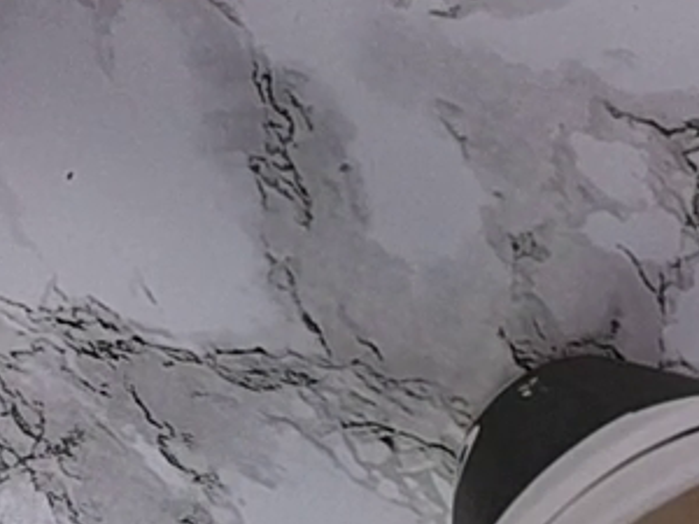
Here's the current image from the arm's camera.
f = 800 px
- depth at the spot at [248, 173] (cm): 20.0
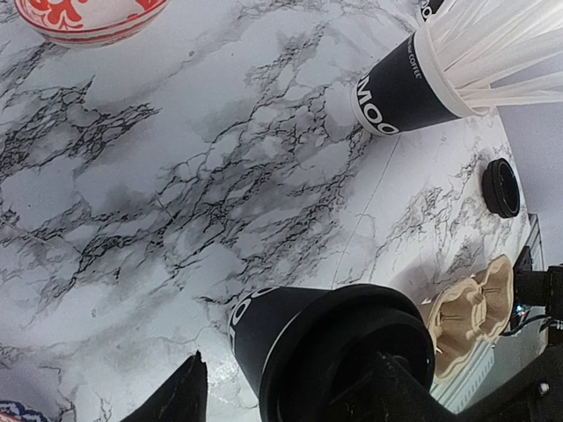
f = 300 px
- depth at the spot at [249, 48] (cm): 22.2
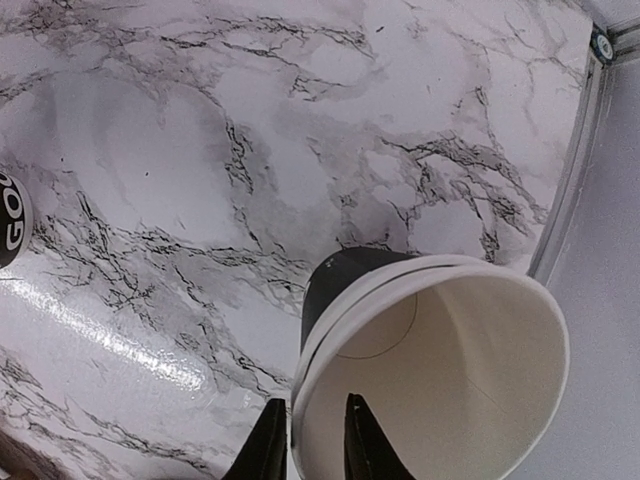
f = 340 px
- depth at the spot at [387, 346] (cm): 17.2
